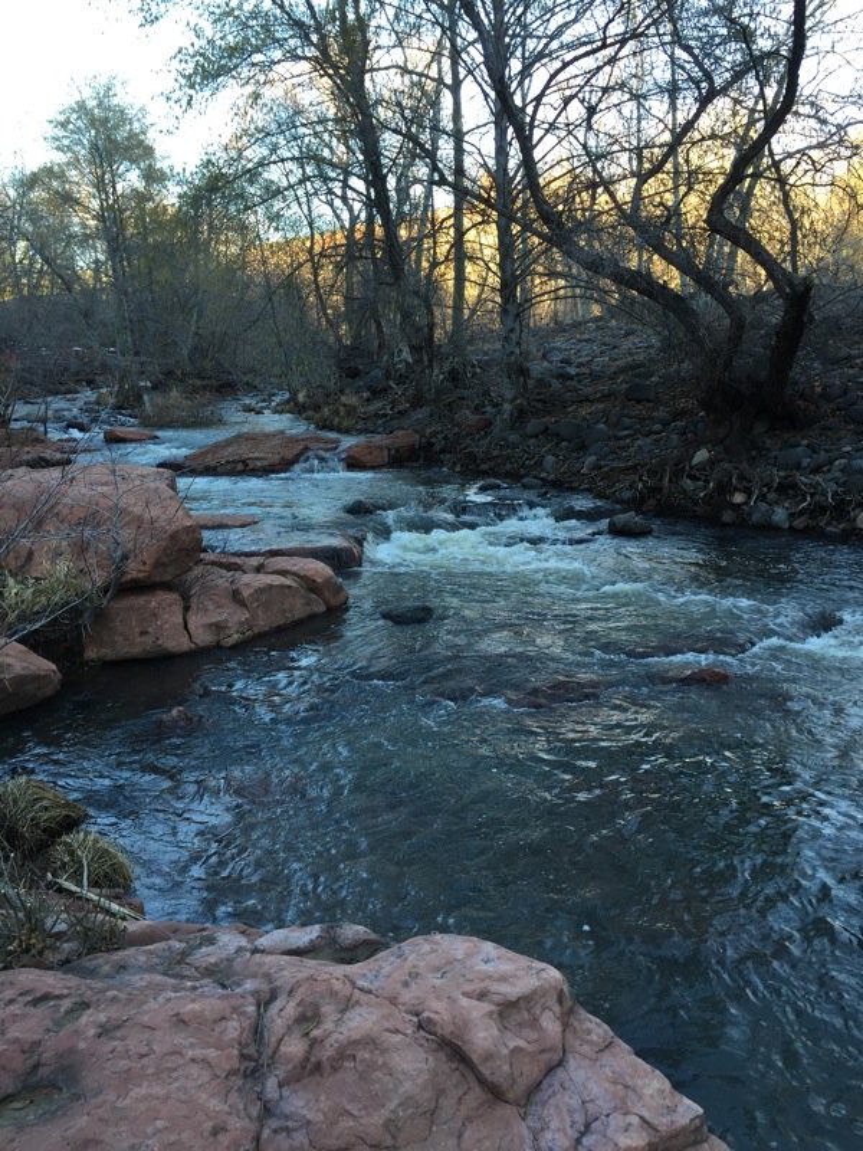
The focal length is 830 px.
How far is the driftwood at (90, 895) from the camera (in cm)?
284.6
